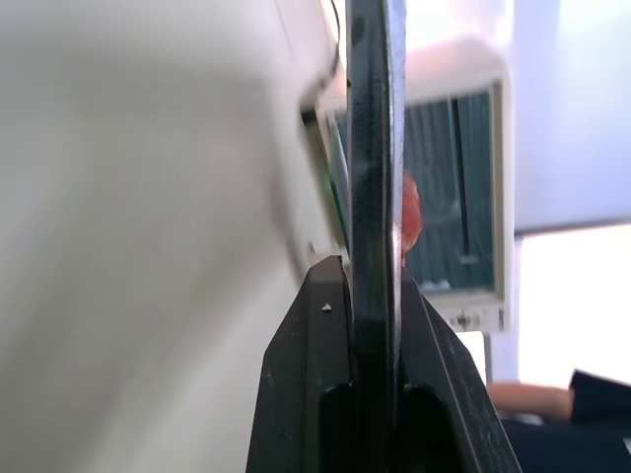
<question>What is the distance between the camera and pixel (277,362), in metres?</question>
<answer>The depth is 0.06 m.</answer>
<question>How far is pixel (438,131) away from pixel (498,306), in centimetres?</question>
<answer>22 cm or so.</answer>
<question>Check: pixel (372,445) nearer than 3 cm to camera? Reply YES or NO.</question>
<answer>NO.</answer>
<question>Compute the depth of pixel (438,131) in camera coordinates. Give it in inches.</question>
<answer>15 in from the camera.</answer>
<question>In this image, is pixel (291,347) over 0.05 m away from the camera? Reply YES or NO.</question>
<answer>YES.</answer>
